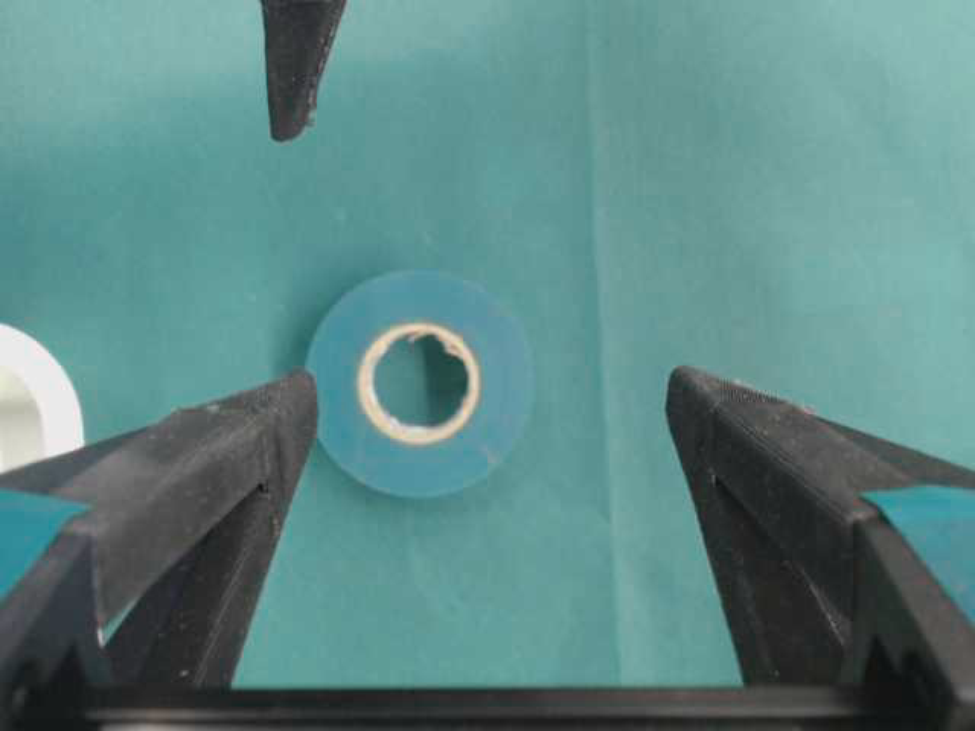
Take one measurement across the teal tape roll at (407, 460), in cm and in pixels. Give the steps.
Actual span: about 7.2 cm
Edges: (405, 271), (439, 494)
Span in the image = sqrt((439 - 405)^2 + (494 - 271)^2) = 226 px
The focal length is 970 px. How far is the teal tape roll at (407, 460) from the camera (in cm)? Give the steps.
Distance from the camera = focal length * actual span / span in the image = 970 * 7.2 / 226 = 30.9 cm
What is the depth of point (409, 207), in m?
0.323
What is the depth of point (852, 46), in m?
0.323
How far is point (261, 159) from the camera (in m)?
0.322
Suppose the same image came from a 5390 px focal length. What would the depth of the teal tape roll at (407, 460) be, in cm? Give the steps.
Distance from the camera = focal length * actual span / span in the image = 5390 * 7.2 / 226 = 171.7 cm
